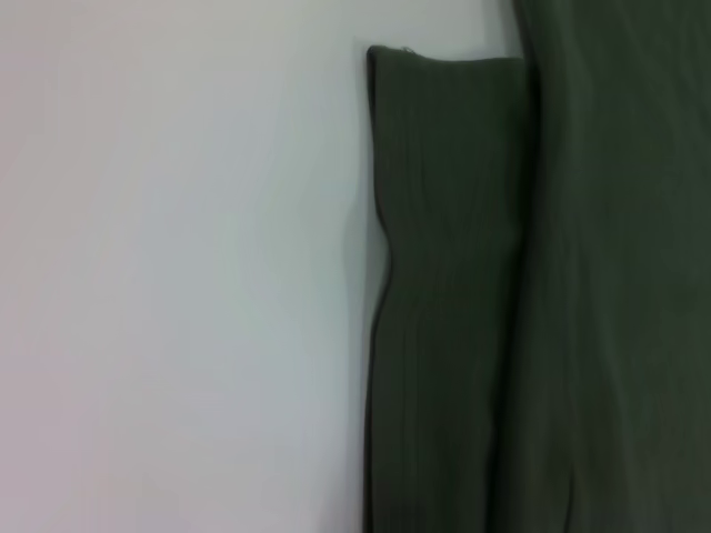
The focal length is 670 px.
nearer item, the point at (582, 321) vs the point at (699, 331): The point at (582, 321)
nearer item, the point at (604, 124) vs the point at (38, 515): The point at (38, 515)
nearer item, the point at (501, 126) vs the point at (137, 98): The point at (137, 98)
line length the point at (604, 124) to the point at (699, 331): 10.2 cm
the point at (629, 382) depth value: 27.6 cm
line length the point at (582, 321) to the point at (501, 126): 8.3 cm
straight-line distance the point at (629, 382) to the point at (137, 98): 21.4 cm
